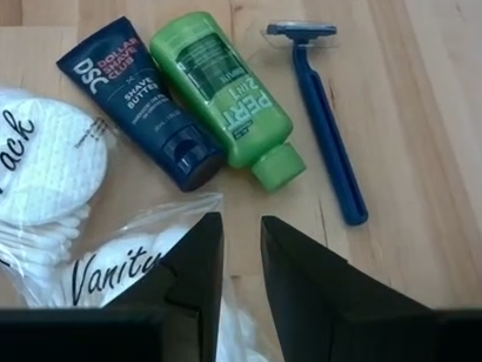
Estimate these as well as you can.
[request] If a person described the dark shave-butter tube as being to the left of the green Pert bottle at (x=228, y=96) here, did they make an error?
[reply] no
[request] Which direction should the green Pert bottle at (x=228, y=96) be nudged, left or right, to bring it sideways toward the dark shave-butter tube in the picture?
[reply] left
